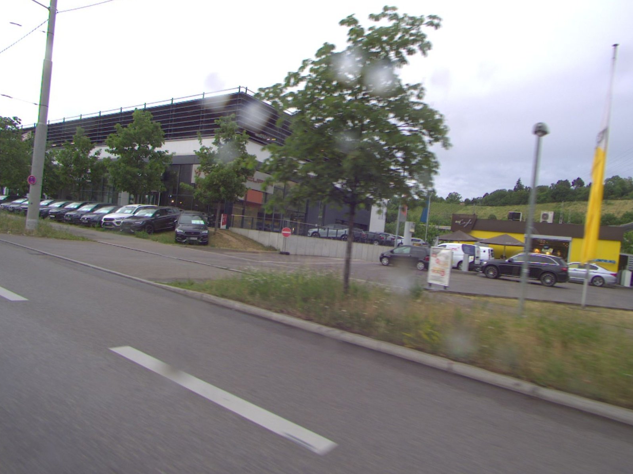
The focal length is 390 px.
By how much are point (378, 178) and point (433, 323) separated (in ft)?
9.01

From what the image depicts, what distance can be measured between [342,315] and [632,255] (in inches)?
1686

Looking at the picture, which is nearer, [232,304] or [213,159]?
[232,304]

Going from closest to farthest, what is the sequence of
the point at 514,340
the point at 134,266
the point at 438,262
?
the point at 514,340, the point at 134,266, the point at 438,262

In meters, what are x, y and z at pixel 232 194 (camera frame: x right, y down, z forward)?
(-5.79, -2.88, 27.53)

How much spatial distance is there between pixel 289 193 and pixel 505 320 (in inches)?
209

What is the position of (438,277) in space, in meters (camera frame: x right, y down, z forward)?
(4.31, 1.37, 13.56)

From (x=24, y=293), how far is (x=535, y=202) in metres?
9.58

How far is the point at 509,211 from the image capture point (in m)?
35.9

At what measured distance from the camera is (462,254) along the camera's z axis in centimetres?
2513

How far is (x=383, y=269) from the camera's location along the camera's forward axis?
21199 millimetres

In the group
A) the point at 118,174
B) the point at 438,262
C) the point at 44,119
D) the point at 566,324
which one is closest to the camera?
the point at 566,324

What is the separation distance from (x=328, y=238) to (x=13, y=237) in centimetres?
1858

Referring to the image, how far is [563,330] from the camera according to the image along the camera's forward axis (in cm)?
608

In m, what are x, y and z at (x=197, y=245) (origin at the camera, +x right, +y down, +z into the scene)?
(-6.69, 0.44, 22.32)

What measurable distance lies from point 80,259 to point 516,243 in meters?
27.0

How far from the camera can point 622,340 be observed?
19.3ft

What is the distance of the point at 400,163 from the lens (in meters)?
8.40

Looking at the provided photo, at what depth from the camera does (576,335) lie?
6.11 metres

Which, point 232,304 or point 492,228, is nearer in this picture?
point 232,304

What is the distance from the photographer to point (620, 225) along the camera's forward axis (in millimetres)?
27783

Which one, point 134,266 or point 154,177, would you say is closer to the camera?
point 134,266

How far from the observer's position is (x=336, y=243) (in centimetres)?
3028
